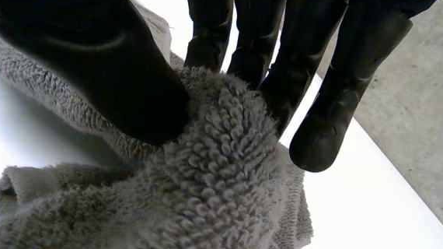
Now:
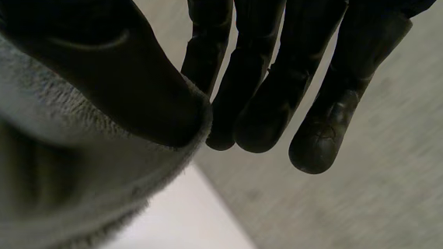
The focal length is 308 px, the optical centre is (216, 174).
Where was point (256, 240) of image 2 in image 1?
[373, 130]
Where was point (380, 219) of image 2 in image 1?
out of view
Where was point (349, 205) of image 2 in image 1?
out of view
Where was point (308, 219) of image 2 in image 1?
[441, 102]
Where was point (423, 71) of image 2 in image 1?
out of view
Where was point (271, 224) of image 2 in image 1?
[393, 112]
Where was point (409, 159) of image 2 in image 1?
out of view
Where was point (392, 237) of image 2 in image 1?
out of view
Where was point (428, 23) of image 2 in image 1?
out of view
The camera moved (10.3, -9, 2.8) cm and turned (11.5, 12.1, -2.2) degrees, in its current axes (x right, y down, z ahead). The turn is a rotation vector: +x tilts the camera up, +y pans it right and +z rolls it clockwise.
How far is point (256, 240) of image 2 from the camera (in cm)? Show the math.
Match in image 1: (373, 130)
Lens distortion: small
With the camera's turn undone = (373, 130) rotated by (-11.5, -12.1, 2.2) degrees = (297, 198)
Parallax in y = 198 − 240 = -42 px
Pixels from centre = 198 − 174 = 24 px
Depth = (focal length × move down − pixels from centre × move ahead) / parallax = (308 × (-9) − 24 × 2.8) / (-42) = (-2772 − 67.2) / (-42) = -2839.2 / (-42) = 67.6 cm
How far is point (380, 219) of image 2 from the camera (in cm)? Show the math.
Match in image 1: out of view, so can't triangulate
Depth by eye ≈ 56.7 cm
